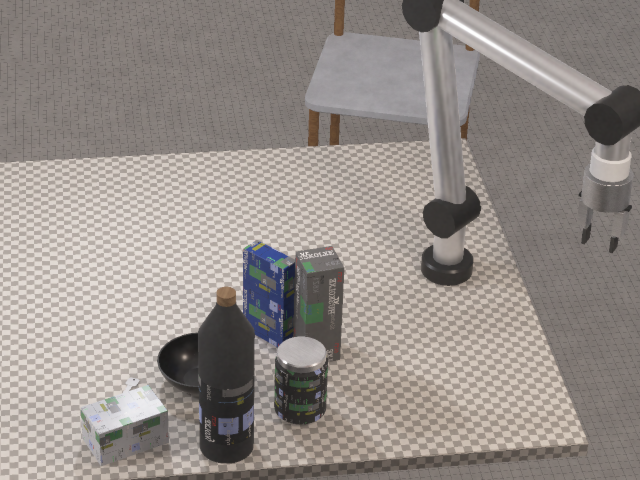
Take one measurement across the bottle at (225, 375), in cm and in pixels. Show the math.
Physical size ~ 8.4 cm
Opposite edges: (199, 375), (253, 375)
Apparent size = 253 - 199 = 54 px
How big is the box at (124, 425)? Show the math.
Physical size ~ 14.6 cm
Opposite edges: (83, 439), (167, 411)
Apparent size = sqrt((167 - 83)**2 + (439 - 411)**2) = 89 px
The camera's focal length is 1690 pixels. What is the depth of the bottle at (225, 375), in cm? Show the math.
Depth = focal length * physical size / apparent size = 1690 * 8.4 / 54 = 262.9 cm
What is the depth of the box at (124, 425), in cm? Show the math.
Depth = focal length * physical size / apparent size = 1690 * 14.6 / 89 = 277.2 cm
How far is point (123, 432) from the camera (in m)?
2.686
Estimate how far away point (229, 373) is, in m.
2.607
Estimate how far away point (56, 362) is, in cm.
290.9
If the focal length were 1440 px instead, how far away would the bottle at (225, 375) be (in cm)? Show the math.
Depth = focal length * physical size / apparent size = 1440 * 8.4 / 54 = 224.0 cm
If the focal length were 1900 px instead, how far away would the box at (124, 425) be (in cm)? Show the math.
Depth = focal length * physical size / apparent size = 1900 * 14.6 / 89 = 311.7 cm
